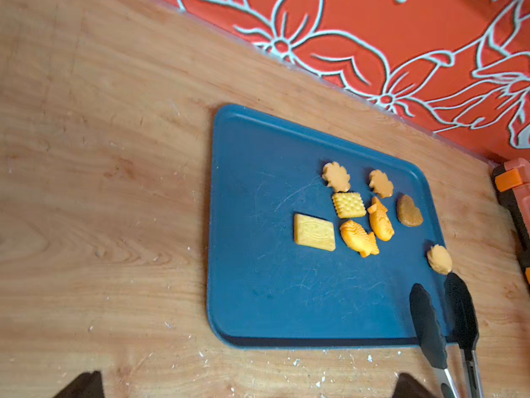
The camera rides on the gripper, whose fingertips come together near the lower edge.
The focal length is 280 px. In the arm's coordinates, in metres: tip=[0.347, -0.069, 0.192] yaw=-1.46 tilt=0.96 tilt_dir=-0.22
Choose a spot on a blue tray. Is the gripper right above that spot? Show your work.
Blue tray: pixel (289, 295)
Where the gripper would land: (162, 372)
Gap right in the image: about 0.125 m
Gap up in the image: about 0.069 m
Image right, in the arm's axes = (cos(yaw), sin(yaw)) = (cos(-1.46), sin(-1.46)) = (0.111, -0.994)
Image up, in the arm's axes = (-sin(yaw), cos(yaw)) = (0.994, 0.111)
Move = gap right * image right + gap up * image up = 0.125 * (0.111, -0.994) + 0.069 * (0.994, 0.111) = (0.082, -0.117) m
Goal = tip + move = (0.347, -0.069) + (0.082, -0.117) = (0.429, -0.186) m
Length of the move = sqrt(0.082^2 + (-0.117)^2) = 0.143 m
Lined up (within 0.02 m)? 0.143 >= 0.02, so no
